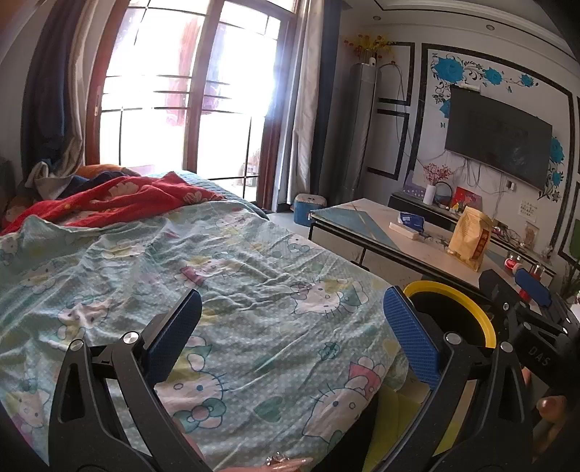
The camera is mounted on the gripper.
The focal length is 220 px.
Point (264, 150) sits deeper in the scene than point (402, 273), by 1249 mm.
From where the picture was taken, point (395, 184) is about 2369 mm away.
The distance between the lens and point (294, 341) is 239 mm.
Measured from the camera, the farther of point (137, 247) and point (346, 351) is point (137, 247).
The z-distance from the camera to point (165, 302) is 254 mm.
